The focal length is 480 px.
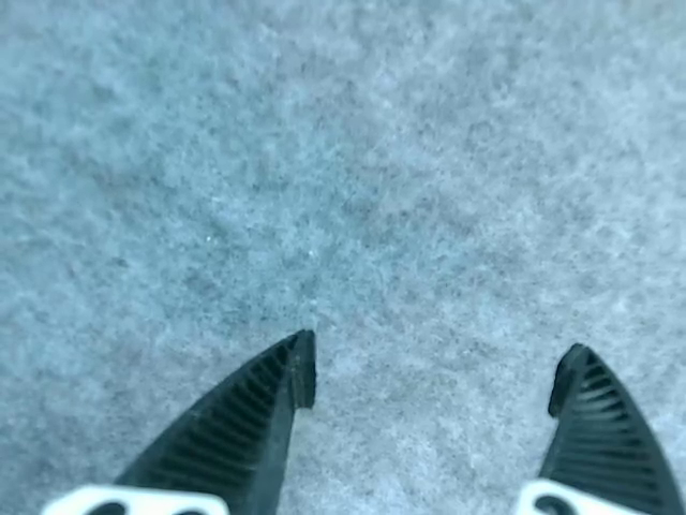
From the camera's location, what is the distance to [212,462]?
8.1 cm

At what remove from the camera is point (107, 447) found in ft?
0.421

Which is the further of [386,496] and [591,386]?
[386,496]

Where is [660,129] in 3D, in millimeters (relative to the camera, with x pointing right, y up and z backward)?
(84, 36, -134)

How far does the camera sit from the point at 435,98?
128 mm

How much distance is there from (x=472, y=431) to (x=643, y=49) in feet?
0.379

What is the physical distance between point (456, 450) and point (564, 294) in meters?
0.053

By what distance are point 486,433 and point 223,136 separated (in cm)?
10.8

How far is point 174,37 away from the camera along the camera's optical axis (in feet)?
0.396

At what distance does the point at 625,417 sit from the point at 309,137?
0.094 metres

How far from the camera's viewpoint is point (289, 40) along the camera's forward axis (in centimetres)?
12.3

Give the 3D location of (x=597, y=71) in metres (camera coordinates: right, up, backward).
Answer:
(0.065, 0.050, -0.131)

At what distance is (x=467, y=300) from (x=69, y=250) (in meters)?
0.105

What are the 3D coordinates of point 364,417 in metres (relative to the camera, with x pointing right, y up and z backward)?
(0.003, -0.044, -0.133)

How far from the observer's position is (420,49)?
12.6 cm

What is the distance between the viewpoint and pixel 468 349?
0.441 ft

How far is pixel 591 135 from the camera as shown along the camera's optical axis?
132 mm

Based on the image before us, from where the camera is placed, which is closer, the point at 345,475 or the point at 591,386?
the point at 591,386

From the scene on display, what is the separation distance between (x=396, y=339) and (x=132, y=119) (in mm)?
89

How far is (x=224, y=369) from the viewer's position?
5.09 inches

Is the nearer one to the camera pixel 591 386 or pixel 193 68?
pixel 591 386
